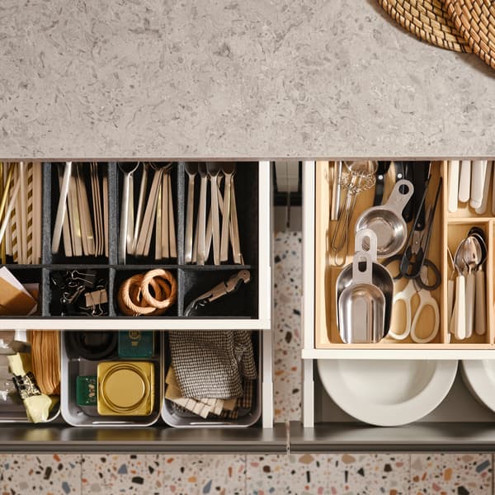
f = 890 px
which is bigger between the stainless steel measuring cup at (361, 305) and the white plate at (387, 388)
white plate
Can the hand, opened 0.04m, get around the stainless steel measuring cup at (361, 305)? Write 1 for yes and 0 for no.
0
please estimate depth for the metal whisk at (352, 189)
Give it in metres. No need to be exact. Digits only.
1.5
